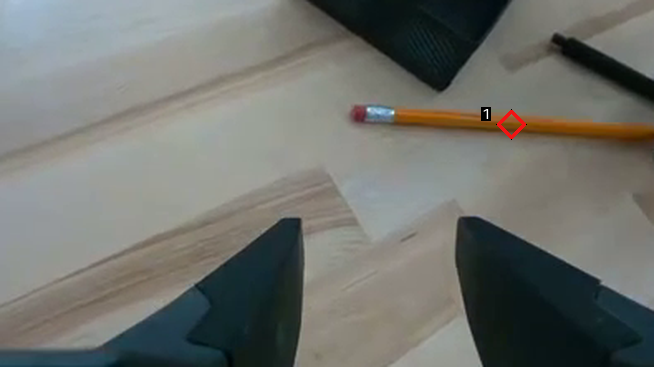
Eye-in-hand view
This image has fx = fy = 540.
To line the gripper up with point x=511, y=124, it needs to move 8.1 cm to the right.
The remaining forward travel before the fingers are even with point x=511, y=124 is 16.7 cm.
